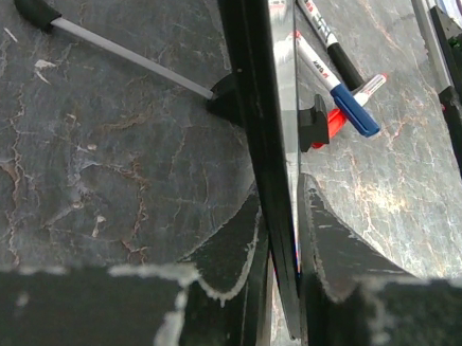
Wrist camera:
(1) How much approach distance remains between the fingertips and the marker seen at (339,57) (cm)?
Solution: 19.3
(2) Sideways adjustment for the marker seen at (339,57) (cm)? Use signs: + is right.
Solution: 4.0
